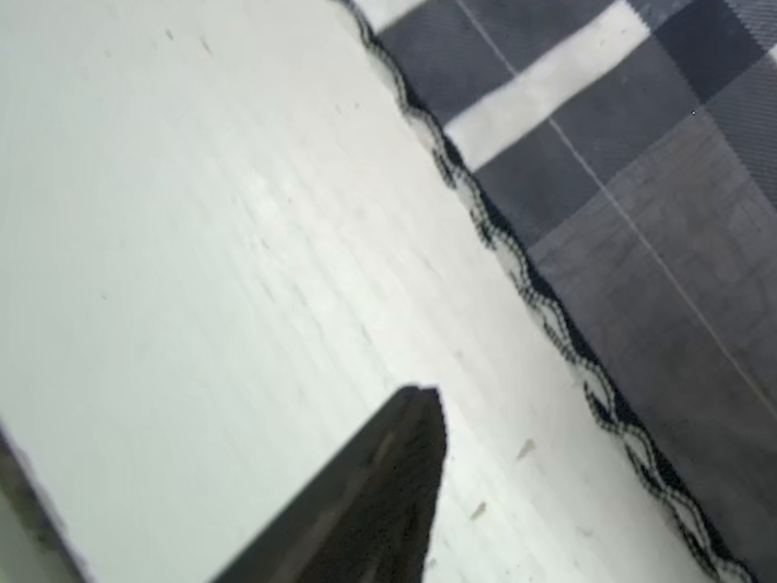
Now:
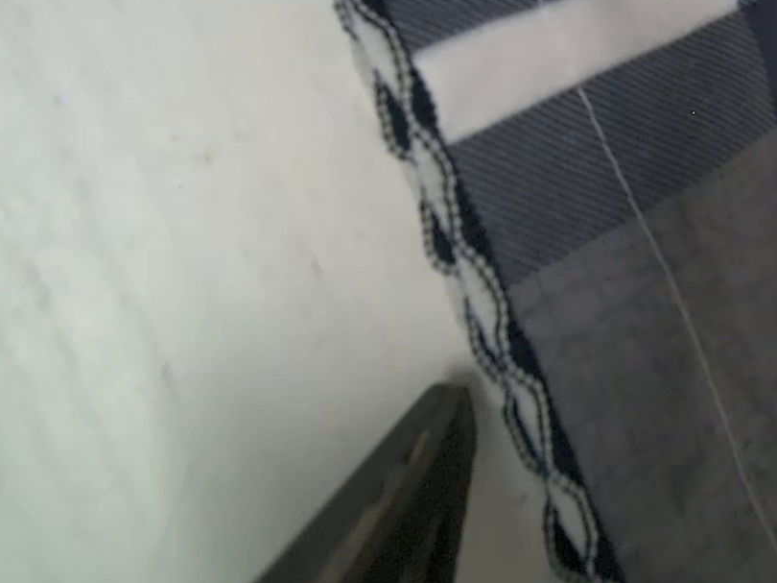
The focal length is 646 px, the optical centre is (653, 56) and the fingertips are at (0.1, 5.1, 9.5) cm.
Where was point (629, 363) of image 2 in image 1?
[616, 282]
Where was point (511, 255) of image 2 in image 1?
[525, 229]
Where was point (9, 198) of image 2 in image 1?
[280, 253]
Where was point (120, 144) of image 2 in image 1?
[321, 215]
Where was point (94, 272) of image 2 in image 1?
[322, 283]
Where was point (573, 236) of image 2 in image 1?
[563, 210]
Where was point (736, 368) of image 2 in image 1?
[700, 276]
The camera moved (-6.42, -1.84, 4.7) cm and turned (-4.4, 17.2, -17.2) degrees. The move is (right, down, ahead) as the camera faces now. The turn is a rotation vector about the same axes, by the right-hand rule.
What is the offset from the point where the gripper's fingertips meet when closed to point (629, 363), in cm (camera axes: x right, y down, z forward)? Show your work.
Same point in image 1: (616, 282)
Lens distortion: small
Without the rotation = (616, 282) rotated by (4.4, -17.2, 17.2) degrees = (354, 192)
Parallax in x = 354 - 629 = -275 px
Pixels from centre = 354 - 653 = -299 px
Depth = (focal length * move right - pixels from centre * move ahead) / parallax = (646 * (-6.42) - (-299) * 4.7) / (-275) = (-4147.32 - (-1405.3)) / (-275) = -2742.02 / (-275) = 10.0 cm
Right of the camera ~ -0.4 cm
Down from the camera ~ 4.4 cm
From the fingertips = (right, down, depth) - fingertips = (-0.4, 4.4, 10.0) - (0.1, 5.1, 9.5) = (-0.5, -0.7, 0.5) cm
Between the fingers? maybe
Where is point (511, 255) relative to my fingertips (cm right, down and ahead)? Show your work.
Same point in image 1: (525, 229)
Lens distortion: small
Without the rotation = (525, 229) rotated by (4.4, -17.2, 17.2) degrees = (265, 114)
Parallax in x = 265 - 511 = -246 px
Pixels from centre = 265 - 653 = -388 px
Depth = (focal length * move right - pixels from centre * move ahead) / parallax = (646 * (-6.42) - (-388) * 4.7) / (-246) = (-4147.32 - (-1823.6)) / (-246) = -2323.72 / (-246) = 9.4 cm
Right of the camera ~ -2.1 cm
Down from the camera ~ 2.7 cm
From the fingertips = (right, down, depth) - fingertips = (-2.1, 2.7, 9.4) - (0.1, 5.1, 9.5) = (-2.2, -2.4, -0.1) cm
Between the fingers? no
